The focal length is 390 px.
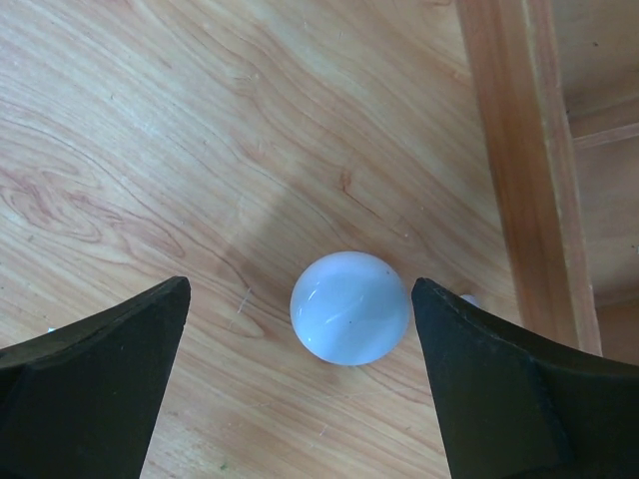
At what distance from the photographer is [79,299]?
0.180 meters

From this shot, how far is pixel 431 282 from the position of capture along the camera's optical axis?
0.463 ft

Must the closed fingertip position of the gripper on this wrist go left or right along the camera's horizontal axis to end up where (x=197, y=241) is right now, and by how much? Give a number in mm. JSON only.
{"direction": "left", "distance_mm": 46}

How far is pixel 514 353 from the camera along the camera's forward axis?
0.258 ft

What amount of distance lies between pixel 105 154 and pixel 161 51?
4.8 centimetres

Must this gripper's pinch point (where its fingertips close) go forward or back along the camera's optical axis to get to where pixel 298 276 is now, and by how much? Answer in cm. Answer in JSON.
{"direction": "forward", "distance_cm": 2.3}

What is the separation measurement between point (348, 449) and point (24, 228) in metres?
0.188

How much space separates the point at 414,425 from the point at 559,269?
115 mm

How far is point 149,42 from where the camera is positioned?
146 millimetres

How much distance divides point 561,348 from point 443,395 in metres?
0.043

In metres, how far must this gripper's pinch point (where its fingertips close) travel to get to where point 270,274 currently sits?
0.028

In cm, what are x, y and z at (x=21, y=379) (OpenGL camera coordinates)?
(-5.0, -2.4, -6.6)

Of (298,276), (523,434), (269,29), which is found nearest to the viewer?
(523,434)

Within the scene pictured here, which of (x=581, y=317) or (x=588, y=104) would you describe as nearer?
(x=581, y=317)

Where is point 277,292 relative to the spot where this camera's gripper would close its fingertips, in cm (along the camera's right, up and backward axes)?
(-1.1, -0.6, -2.6)

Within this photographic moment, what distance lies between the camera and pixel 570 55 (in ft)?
0.466

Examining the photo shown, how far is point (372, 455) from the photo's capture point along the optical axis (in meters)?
0.201

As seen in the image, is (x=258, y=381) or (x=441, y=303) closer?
(x=441, y=303)

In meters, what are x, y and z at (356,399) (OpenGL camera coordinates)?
(0.020, -0.080, -0.191)

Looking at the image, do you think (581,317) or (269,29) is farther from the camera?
(269,29)

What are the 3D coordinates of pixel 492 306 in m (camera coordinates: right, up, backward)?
(0.079, -0.031, -0.173)

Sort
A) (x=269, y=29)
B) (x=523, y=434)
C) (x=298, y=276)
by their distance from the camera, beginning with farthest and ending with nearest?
(x=298, y=276), (x=269, y=29), (x=523, y=434)

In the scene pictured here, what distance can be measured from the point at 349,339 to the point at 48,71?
0.522 ft

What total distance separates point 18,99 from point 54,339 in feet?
0.393

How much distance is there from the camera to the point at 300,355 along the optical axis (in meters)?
0.184

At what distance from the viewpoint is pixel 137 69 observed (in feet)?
0.489

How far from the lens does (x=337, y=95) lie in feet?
0.489
